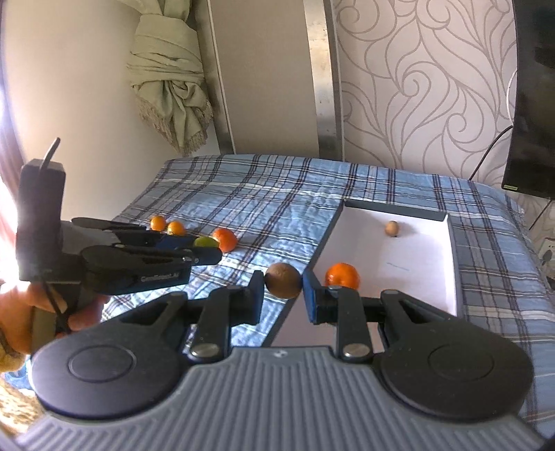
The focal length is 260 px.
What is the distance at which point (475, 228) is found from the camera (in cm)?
34.6

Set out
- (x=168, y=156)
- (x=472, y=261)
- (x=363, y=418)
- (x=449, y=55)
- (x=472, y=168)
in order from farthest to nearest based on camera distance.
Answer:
(x=168, y=156) → (x=472, y=168) → (x=449, y=55) → (x=472, y=261) → (x=363, y=418)

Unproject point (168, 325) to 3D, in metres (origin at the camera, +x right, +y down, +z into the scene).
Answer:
(-0.032, 0.032, 0.063)

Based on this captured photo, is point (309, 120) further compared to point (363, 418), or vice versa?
point (309, 120)

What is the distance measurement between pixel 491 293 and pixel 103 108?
0.92 metres

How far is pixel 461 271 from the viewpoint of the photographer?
282 millimetres

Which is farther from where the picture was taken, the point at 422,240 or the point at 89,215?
the point at 89,215

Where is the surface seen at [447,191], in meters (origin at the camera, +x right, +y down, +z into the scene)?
(0.338, -0.044, 0.445)

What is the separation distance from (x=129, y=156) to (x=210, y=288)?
563 mm

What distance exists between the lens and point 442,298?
0.25 meters

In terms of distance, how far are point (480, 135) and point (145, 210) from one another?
33.68 inches

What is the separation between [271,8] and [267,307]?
2.212 feet

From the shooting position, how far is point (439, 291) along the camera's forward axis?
26.0cm

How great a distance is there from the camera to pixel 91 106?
0.52 meters

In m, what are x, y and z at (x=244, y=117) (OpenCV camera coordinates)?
(-0.110, -0.283, 0.725)

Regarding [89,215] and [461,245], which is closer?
[461,245]

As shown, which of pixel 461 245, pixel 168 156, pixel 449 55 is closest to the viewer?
pixel 461 245

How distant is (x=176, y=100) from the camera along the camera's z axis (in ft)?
2.18

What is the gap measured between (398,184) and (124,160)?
728 millimetres

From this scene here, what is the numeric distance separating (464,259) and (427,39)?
1.672 ft

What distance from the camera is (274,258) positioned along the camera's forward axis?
363 mm

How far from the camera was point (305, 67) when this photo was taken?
571mm

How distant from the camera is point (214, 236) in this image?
381 millimetres
